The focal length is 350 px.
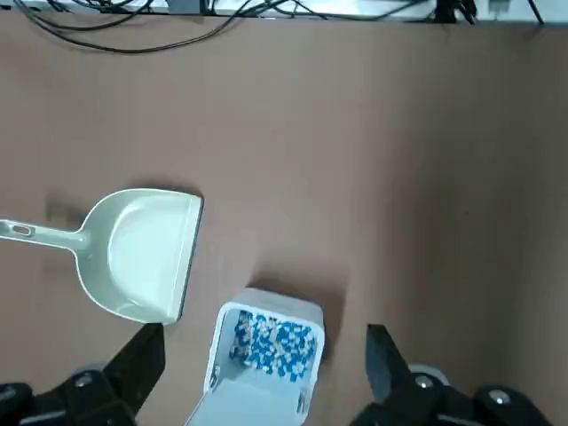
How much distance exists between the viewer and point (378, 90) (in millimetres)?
563

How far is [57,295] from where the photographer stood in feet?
2.083

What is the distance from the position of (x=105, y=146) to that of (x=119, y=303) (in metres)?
0.283

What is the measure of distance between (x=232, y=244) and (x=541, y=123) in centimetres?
53.3

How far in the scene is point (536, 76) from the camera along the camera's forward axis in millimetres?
535

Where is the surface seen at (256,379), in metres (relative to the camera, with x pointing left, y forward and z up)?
(0.046, 0.550, -0.259)

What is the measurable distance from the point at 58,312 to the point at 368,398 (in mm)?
580

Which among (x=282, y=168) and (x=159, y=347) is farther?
(x=282, y=168)

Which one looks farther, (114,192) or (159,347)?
(114,192)

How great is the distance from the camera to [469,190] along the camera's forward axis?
550 millimetres

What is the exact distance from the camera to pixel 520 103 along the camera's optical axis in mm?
538

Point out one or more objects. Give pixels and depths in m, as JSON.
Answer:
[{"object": "dustpan", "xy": [138, 253], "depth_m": 0.614}, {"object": "trash can", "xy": [265, 355], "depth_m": 0.581}]

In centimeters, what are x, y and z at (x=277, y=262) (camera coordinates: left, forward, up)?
(1.4, 58.6, -7.5)

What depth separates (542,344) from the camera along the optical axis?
0.541 metres

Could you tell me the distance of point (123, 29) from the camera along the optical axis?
0.609 m

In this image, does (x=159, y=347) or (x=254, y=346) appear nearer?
(x=159, y=347)

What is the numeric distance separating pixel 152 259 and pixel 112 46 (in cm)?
38.9

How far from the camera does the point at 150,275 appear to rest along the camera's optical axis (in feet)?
2.009
